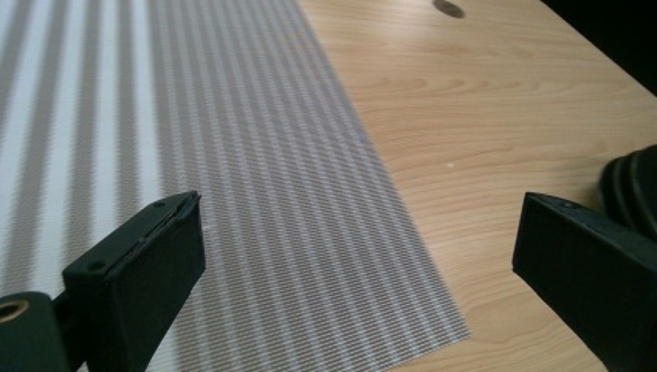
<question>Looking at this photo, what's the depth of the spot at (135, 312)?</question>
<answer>Along the camera's viewing axis, the spot at (135, 312) is 6.3 cm out.</answer>
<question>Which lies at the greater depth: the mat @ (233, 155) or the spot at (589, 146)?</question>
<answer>Depth comparison of the mat @ (233, 155) and the spot at (589, 146): the farther is the spot at (589, 146).</answer>
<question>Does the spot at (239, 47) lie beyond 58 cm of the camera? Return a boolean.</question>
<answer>False</answer>
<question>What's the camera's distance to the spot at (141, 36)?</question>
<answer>In this image, the depth of the spot at (141, 36) is roughly 26.9 cm.</answer>
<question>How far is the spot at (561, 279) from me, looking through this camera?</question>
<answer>From the viewpoint of this photo, the spot at (561, 279) is 7.7 cm away.</answer>
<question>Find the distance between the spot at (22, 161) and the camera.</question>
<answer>Looking through the camera, the spot at (22, 161) is about 18.4 cm away.</answer>
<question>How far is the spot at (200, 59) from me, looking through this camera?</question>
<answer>The spot at (200, 59) appears at a camera distance of 27.0 cm.</answer>
